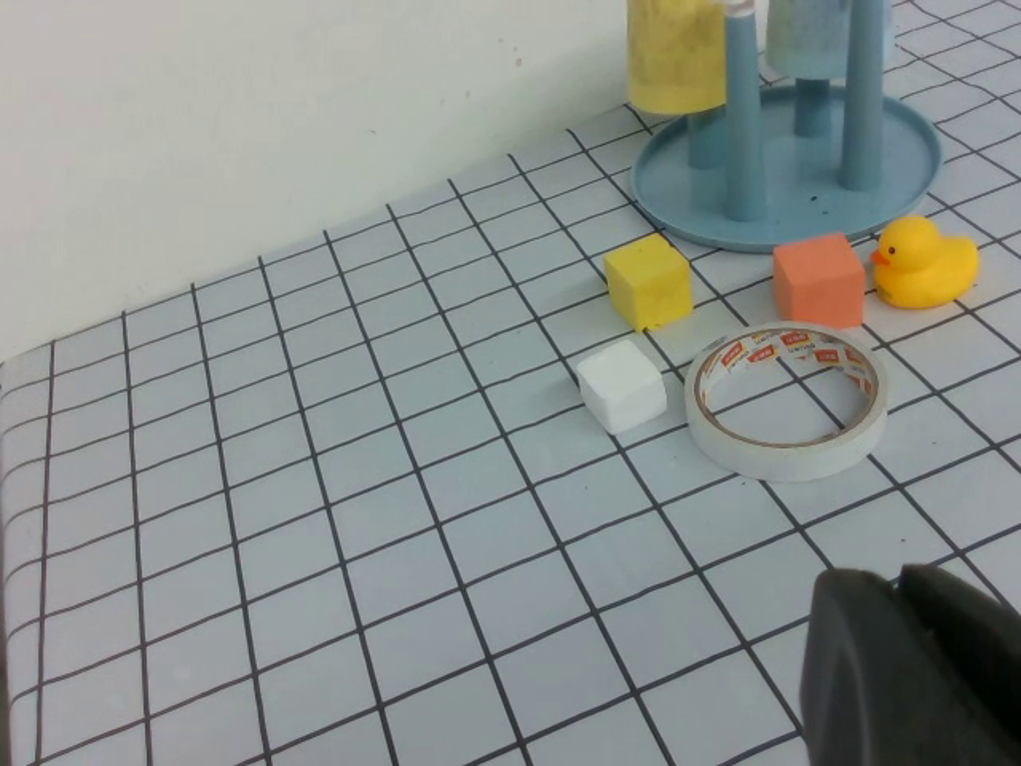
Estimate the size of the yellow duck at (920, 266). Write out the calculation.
Real span ~ 4.9 cm
Opposite edges: (879, 247), (966, 289)
Span in the image = sqrt((966 - 879)**2 + (289 - 247)**2) = 97 px
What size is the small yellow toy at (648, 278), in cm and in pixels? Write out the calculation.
Real span ~ 4.8 cm
Opposite edges: (634, 243), (666, 323)
Span in the image = sqrt((666 - 634)**2 + (323 - 243)**2) = 86 px
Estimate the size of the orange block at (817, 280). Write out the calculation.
Real span ~ 4.5 cm
Opposite edges: (774, 280), (865, 280)
Span in the image = 865 - 774 = 91 px
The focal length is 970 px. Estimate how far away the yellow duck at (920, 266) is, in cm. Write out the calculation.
Distance from the camera = focal length * real span / span in the image = 970 * 4.9 / 97 = 49.0 cm
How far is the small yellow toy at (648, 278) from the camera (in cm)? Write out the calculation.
Distance from the camera = focal length * real span / span in the image = 970 * 4.8 / 86 = 54.1 cm
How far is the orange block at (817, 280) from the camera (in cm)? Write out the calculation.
Distance from the camera = focal length * real span / span in the image = 970 * 4.5 / 91 = 48.0 cm
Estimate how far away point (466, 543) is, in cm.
45.6
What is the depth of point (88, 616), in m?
0.470
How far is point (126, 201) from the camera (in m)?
0.633
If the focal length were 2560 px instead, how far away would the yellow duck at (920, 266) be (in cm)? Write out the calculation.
Distance from the camera = focal length * real span / span in the image = 2560 * 4.9 / 97 = 129.3 cm
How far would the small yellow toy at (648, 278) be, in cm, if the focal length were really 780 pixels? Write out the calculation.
Distance from the camera = focal length * real span / span in the image = 780 * 4.8 / 86 = 43.5 cm
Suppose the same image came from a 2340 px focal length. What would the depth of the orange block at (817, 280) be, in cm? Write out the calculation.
Distance from the camera = focal length * real span / span in the image = 2340 * 4.5 / 91 = 115.7 cm
